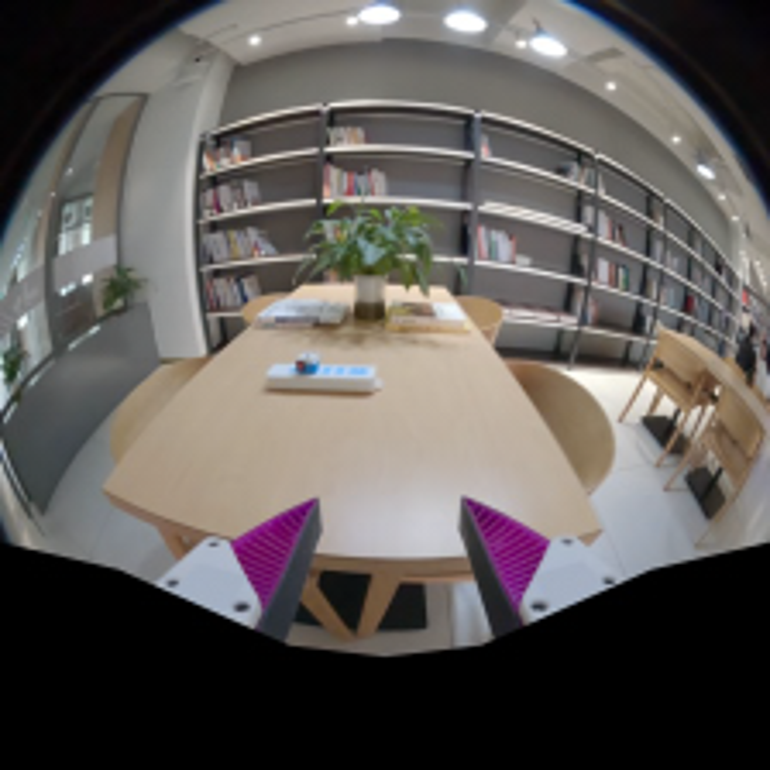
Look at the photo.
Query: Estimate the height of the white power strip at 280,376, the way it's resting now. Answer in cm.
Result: It stands 3.1cm high.
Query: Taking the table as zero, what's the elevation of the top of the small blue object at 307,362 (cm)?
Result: Its top is 5.5cm up.
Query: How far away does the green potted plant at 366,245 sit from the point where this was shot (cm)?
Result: Somewhere near 65.8cm.
